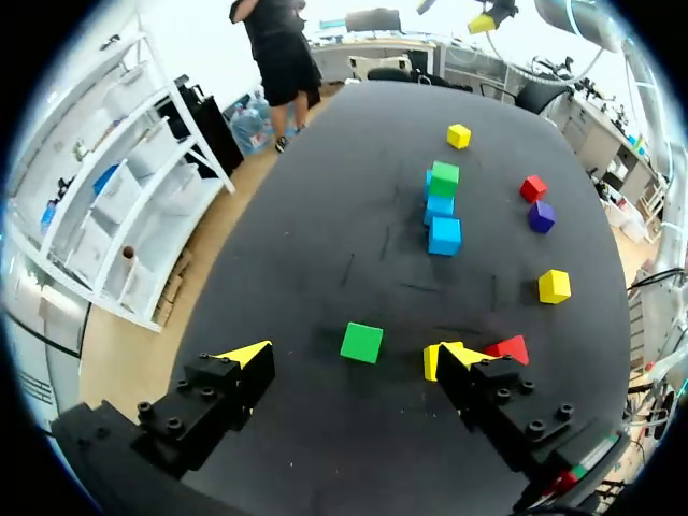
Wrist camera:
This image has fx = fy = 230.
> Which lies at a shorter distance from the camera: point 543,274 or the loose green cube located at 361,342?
loose green cube located at 361,342
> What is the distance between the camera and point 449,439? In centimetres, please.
14.8
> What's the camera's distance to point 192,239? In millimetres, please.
1255
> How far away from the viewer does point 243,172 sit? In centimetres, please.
151.4
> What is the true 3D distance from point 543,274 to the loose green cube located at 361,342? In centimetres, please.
23.8
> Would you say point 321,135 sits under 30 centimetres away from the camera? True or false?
false
